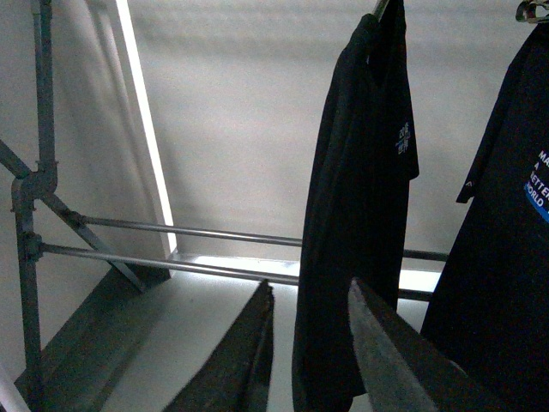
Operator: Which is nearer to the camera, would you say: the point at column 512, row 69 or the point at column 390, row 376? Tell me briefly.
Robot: The point at column 390, row 376 is in front.
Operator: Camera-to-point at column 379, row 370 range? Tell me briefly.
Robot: Depth: 78 millimeters.
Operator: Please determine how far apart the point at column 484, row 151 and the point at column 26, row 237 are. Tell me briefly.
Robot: About 1211 millimeters apart.
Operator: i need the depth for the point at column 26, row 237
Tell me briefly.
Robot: Its depth is about 1012 millimeters.
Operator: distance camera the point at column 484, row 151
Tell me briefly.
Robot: That's 632 millimeters.
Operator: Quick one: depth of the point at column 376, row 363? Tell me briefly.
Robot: Around 80 millimeters.
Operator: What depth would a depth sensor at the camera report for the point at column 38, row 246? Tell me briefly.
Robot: Maybe 1030 millimeters.
